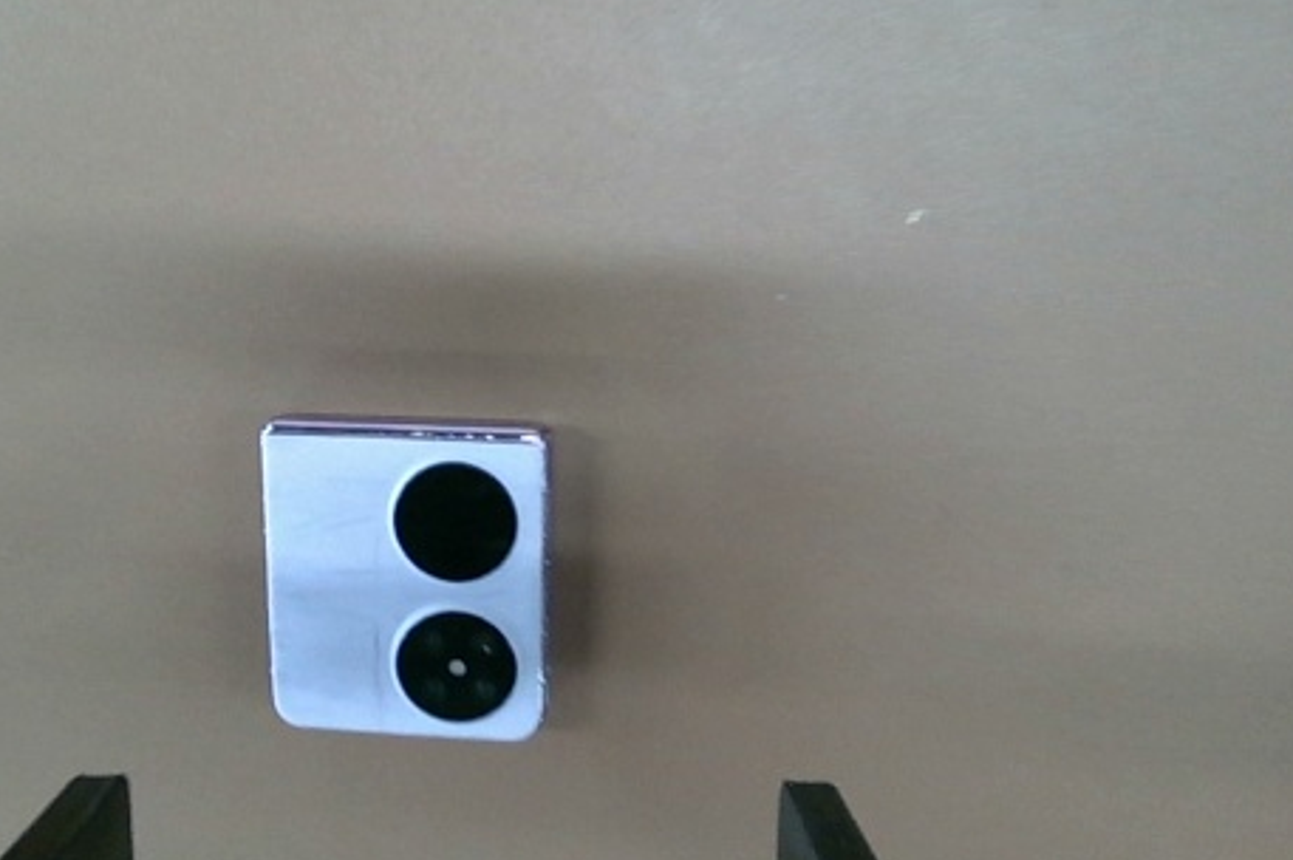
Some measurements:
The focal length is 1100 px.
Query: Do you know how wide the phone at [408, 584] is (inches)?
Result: about 2.9 in
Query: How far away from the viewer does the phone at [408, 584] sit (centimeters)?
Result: about 28.3 cm
